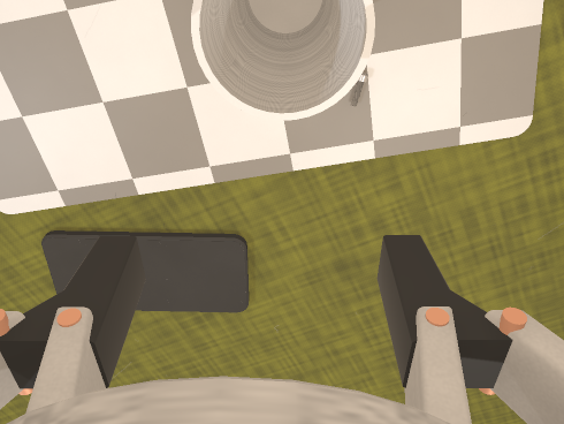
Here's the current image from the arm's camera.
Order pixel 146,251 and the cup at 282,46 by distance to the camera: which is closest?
the cup at 282,46
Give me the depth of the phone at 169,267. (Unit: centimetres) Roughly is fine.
Roughly 35 centimeters.
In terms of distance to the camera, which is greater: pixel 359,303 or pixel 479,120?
Looks like pixel 359,303.
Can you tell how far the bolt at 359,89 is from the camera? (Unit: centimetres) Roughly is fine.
Approximately 28 centimeters.
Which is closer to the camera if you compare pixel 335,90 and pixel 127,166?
The closer one is pixel 335,90.
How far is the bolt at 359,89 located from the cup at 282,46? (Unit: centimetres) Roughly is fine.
About 6 centimeters.
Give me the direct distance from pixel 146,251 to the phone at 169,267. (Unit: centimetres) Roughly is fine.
Somewhere around 2 centimeters.
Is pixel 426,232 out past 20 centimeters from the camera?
yep
